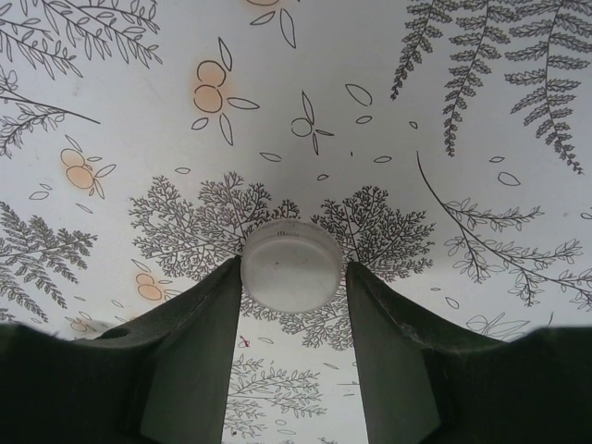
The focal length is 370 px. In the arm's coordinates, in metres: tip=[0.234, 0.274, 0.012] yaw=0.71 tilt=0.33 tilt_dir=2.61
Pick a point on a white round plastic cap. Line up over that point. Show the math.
White round plastic cap: at (290, 268)
Where the gripper would land: (293, 267)
Gap right in the image: about 0.001 m
Gap up in the image: about 0.009 m
Image right, in the arm's axes = (cos(yaw), sin(yaw)) = (cos(0.71), sin(0.71)) = (0.758, 0.652)
Image up, in the arm's axes = (-sin(yaw), cos(yaw)) = (-0.652, 0.758)
Move = gap right * image right + gap up * image up = 0.001 * (0.758, 0.652) + 0.009 * (-0.652, 0.758) = (-0.005, 0.007) m
Target = tip + move = (0.234, 0.274) + (-0.005, 0.007) = (0.229, 0.281) m
Distance to move = sqrt((-0.005)^2 + 0.007^2) = 0.009 m
Lined up to begin with (within 0.02 m)? 0.009 < 0.02, so yes
